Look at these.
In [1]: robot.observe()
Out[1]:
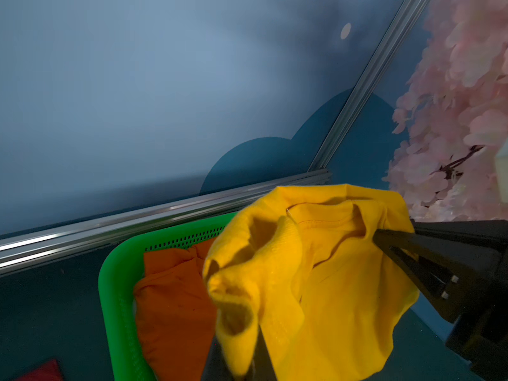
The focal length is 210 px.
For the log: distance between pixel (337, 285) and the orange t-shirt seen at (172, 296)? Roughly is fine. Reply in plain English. Pixel (337, 285) and the orange t-shirt seen at (172, 296) sit about 25 cm from each other.
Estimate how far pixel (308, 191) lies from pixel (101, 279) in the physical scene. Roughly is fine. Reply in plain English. A straight line from pixel (101, 279) to pixel (308, 191) would be 27 cm long.
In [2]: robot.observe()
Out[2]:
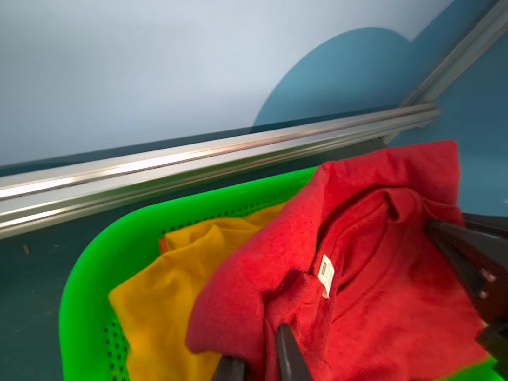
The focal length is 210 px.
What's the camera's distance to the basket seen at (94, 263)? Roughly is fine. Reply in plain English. The distance from the camera to the basket seen at (94, 263) is 15 cm.
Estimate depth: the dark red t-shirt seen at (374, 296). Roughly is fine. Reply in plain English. The estimated depth of the dark red t-shirt seen at (374, 296) from the camera is 18 cm.
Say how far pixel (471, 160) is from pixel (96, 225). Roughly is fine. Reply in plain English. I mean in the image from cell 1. The real-world distance between pixel (471, 160) and pixel (96, 225) is approximately 51 cm.
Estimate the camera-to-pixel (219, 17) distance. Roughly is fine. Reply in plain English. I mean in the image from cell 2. Pixel (219, 17) is at a depth of 19 cm.
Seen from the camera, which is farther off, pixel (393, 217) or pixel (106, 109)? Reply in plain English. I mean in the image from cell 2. Of pixel (393, 217) and pixel (106, 109), the one farther from the camera is pixel (106, 109).
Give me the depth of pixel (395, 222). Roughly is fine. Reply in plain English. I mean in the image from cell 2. The estimated depth of pixel (395, 222) from the camera is 18 cm.
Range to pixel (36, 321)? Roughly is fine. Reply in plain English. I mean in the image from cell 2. From the lens, pixel (36, 321) is about 20 cm away.
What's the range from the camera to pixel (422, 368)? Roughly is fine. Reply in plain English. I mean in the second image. Measured from the camera, pixel (422, 368) is 17 cm away.
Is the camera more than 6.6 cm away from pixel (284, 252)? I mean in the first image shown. Yes
